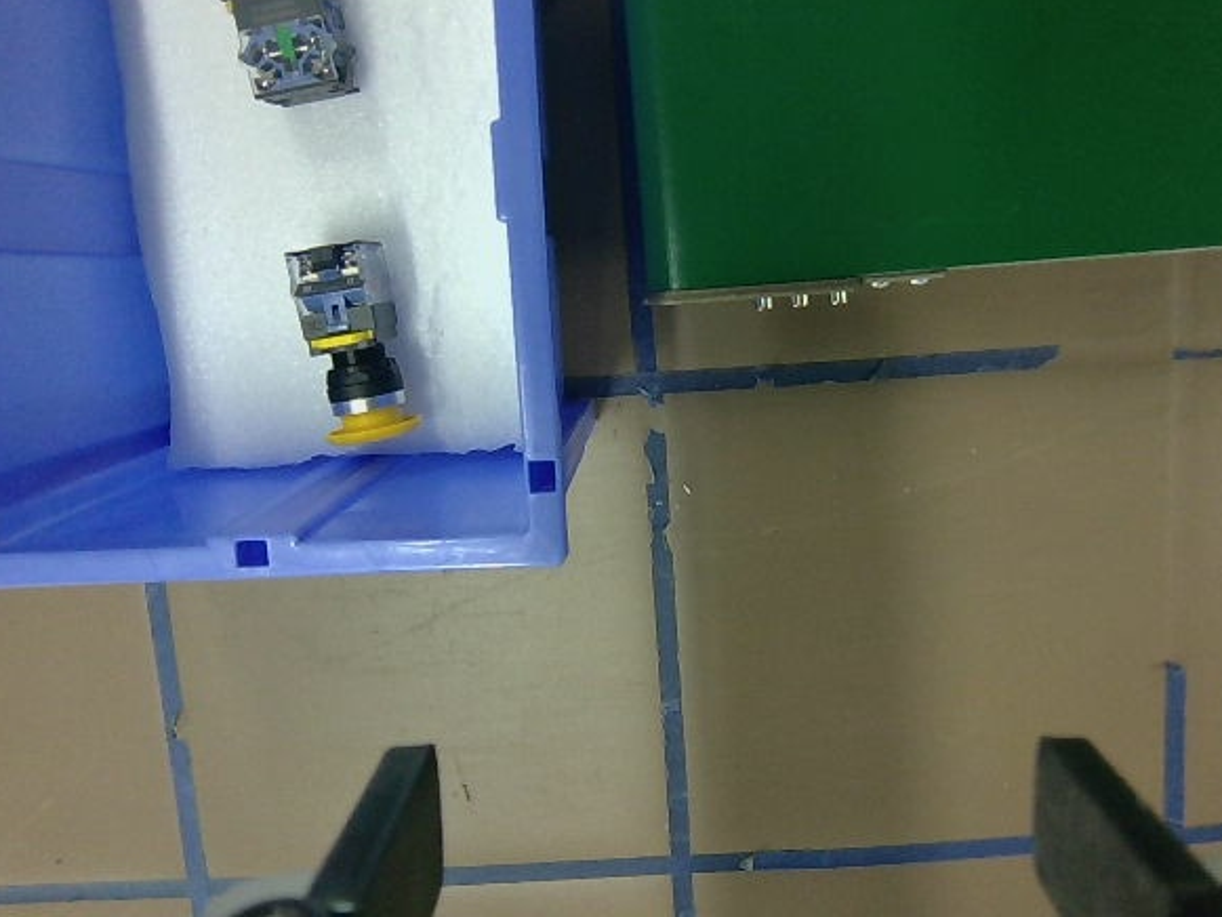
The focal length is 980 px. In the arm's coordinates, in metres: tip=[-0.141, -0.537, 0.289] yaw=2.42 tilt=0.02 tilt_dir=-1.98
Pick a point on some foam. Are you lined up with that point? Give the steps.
Foam: pixel (242, 181)
Going straight down, the gripper lands at: (688, 479)
Offset right in the image ≈ -0.181 m
Offset up in the image ≈ 0.135 m
Image right, in the arm's axes = (cos(yaw), sin(yaw)) = (cos(2.42), sin(2.42)) = (-0.751, 0.661)
Image up, in the arm's axes = (-sin(yaw), cos(yaw)) = (-0.661, -0.751)
Move = offset right · image right + offset up · image up = -0.181 · (-0.751, 0.661) + 0.135 · (-0.661, -0.751) = (0.047, -0.221) m
Target = tip + move = (-0.141, -0.537) + (0.047, -0.221) = (-0.094, -0.758) m
Length of the move = √(0.047² + (-0.221)²) = 0.226 m
Lined up (within 0.02 m)? 0.226 ≥ 0.02, so no
